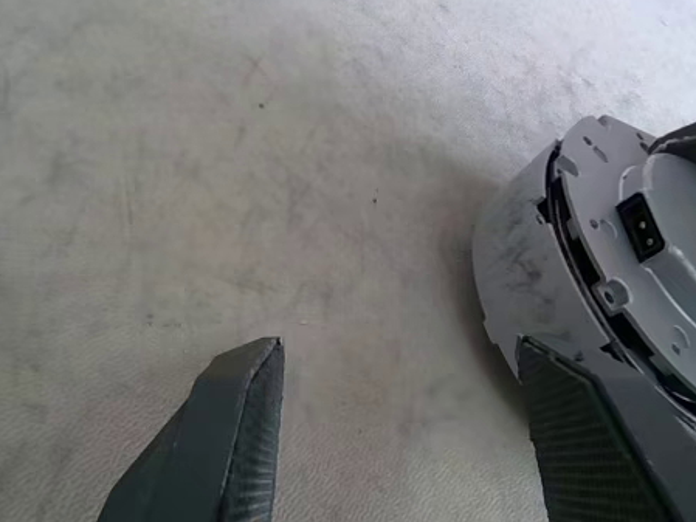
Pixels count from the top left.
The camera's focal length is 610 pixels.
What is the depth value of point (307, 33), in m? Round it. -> Close to 0.17 metres.
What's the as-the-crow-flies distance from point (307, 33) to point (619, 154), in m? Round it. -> Around 0.09 metres, point to point.
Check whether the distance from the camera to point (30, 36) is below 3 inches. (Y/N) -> N.
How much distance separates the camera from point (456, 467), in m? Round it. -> It's 0.10 metres away.
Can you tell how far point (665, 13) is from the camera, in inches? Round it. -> Approximately 15 inches.
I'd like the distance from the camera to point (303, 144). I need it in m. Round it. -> 0.14 metres, roughly.
